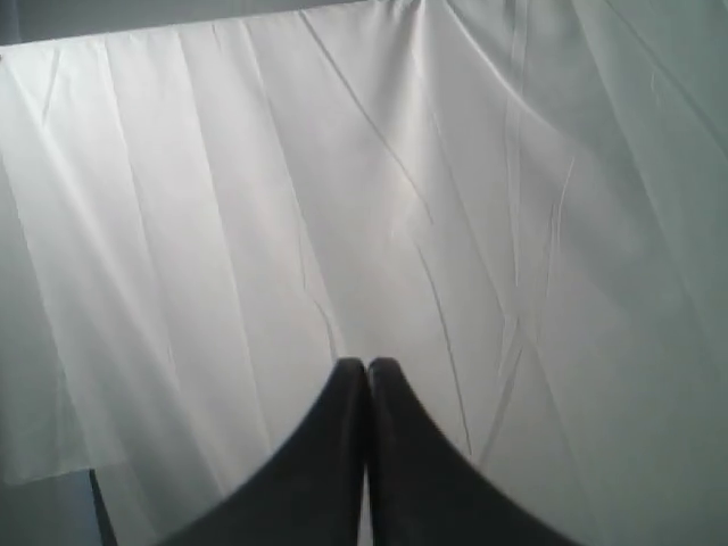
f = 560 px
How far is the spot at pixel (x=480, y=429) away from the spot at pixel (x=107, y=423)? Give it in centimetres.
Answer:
49.6 cm
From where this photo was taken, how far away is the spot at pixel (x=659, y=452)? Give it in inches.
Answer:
29.3 in
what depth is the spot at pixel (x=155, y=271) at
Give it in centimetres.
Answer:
78.2 cm
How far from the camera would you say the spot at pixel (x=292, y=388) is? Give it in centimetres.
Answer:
75.1 cm
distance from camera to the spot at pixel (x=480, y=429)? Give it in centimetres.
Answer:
74.4 cm
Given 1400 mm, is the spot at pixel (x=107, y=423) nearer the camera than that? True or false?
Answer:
true
